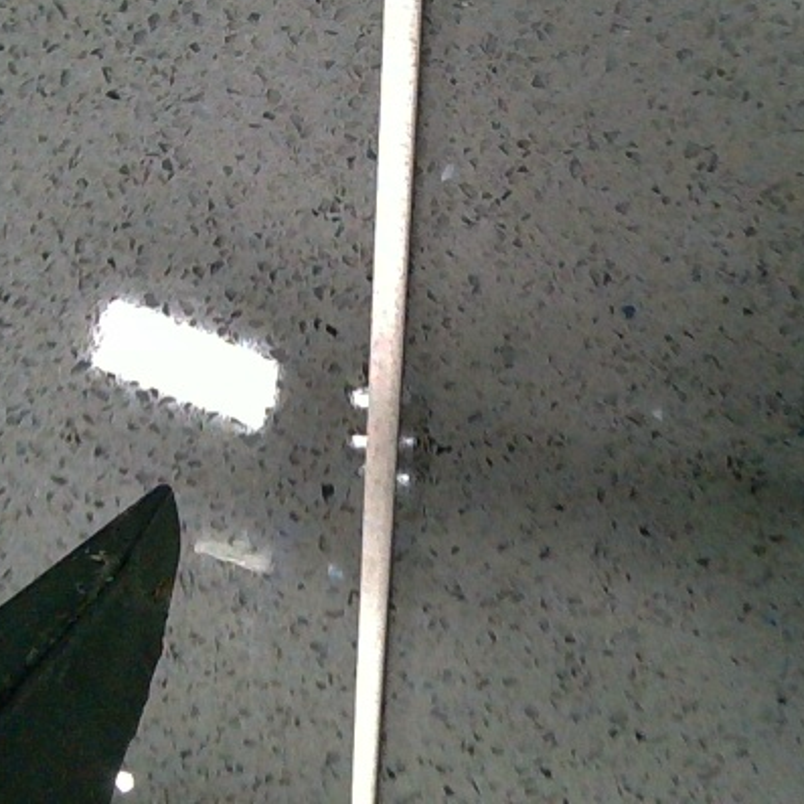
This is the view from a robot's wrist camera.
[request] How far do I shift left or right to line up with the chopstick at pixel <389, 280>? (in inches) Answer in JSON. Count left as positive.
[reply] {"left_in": 0.6}
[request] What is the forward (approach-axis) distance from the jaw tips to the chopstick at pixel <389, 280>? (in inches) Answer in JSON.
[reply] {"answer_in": 2.5}
